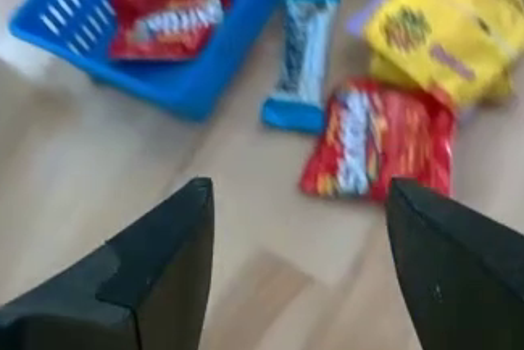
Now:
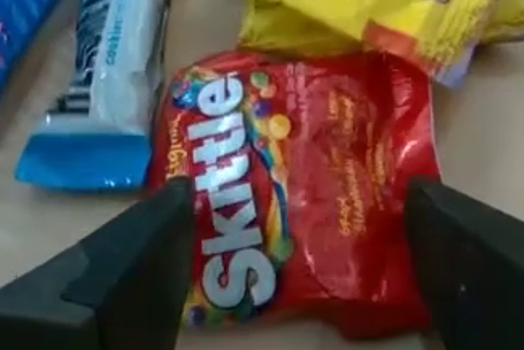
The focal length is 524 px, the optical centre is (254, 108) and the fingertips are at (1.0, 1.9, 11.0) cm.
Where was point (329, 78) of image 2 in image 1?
[409, 104]
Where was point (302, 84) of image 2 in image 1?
[395, 104]
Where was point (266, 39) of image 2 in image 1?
[383, 74]
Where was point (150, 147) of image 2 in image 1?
[324, 117]
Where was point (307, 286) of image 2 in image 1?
[380, 190]
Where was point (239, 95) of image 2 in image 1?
[366, 103]
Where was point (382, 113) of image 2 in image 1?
[429, 125]
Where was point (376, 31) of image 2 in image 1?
[434, 87]
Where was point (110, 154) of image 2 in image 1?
[304, 114]
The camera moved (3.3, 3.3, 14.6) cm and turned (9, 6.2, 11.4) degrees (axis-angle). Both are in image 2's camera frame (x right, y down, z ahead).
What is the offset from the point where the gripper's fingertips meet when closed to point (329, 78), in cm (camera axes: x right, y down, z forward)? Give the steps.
In image 1: (409, 104)
Lens distortion: small
Without the rotation = (409, 104) rotated by (-9, -6.2, -11.4) degrees = (354, 161)
Parallax in y = 161 - 78 = 83 px
Pixels from centre = 161 - 108 = 53 px
Depth = (focal length * move down - pixels from centre * move ahead) / parallax = (524 * 3.3 - 53 * 14.6) / 83 = (1729.2 - 773.8) / 83 = 955.4 / 83 = 11.5 cm
Right of the camera = (x - centre x) * depth / focal length = (329 - 254) * 11.5 / 524 = 1.6 cm
Down from the camera = (y - centre y) * depth / focal length = (78 - 108) * 11.5 / 524 = -0.7 cm
From the fingertips = (right, down, depth) - fingertips = (1.6, -0.7, 11.5) - (1.0, 1.9, 11.0) = (0.6, -2.6, 0.5) cm
Is that point where the fingertips would close? no
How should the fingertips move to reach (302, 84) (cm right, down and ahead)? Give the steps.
In image 1: (395, 104)
Lens distortion: small
Without the rotation = (395, 104) rotated by (-9, -6.2, -11.4) degrees = (341, 164)
Parallax in y = 164 - 84 = 80 px
Pixels from centre = 164 - 108 = 56 px
Depth = (focal length * move down - pixels from centre * move ahead) / parallax = (524 * 3.3 - 56 * 14.6) / 80 = (1729.2 - 817.6) / 80 = 911.6 / 80 = 11.4 cm
Right of the camera = (x - centre x) * depth / focal length = (302 - 254) * 11.4 / 524 = 1.0 cm
Down from the camera = (y - centre y) * depth / focal length = (84 - 108) * 11.4 / 524 = -0.5 cm
From the fingertips = (right, down, depth) - fingertips = (1.0, -0.5, 11.4) - (1.0, 1.9, 11.0) = (0.0, -2.4, 0.4) cm
Is that point where the fingertips would close? no
